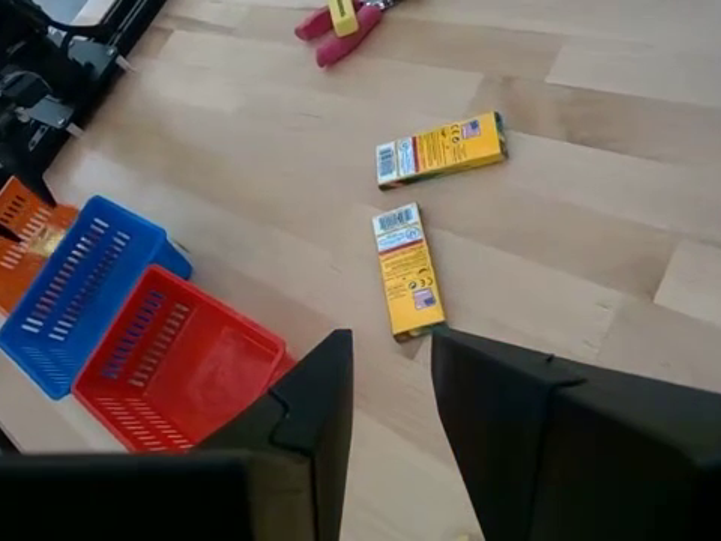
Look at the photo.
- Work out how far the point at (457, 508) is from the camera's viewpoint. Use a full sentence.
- Measured from the camera, the point at (457, 508) is 28 cm away.
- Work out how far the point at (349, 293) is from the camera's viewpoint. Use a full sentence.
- Measured from the camera, the point at (349, 293) is 37 cm away.
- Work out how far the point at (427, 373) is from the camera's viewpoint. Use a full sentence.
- Measured from the camera, the point at (427, 373) is 32 cm away.
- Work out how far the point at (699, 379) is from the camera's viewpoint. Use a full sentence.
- Measured from the camera, the point at (699, 379) is 26 cm away.
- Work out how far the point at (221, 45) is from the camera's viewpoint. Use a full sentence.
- Measured from the camera, the point at (221, 45) is 55 cm away.
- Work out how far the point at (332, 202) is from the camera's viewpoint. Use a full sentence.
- Measured from the camera, the point at (332, 202) is 40 cm away.
